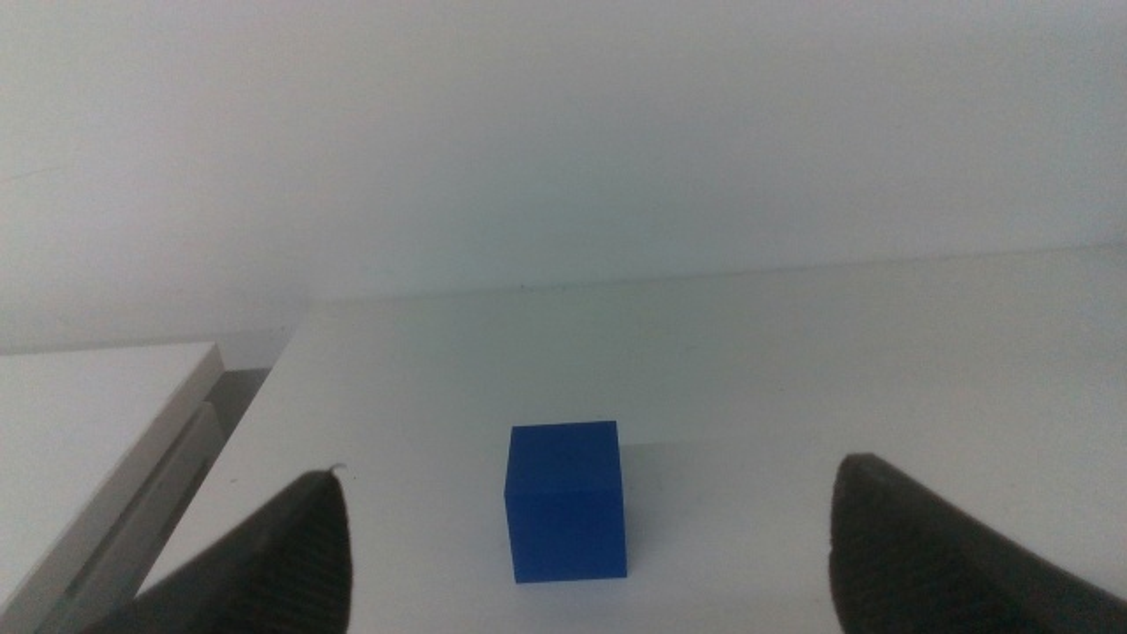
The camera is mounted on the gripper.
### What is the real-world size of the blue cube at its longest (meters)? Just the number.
0.070

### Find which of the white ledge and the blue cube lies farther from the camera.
white ledge

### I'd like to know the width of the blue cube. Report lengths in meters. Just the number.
0.049

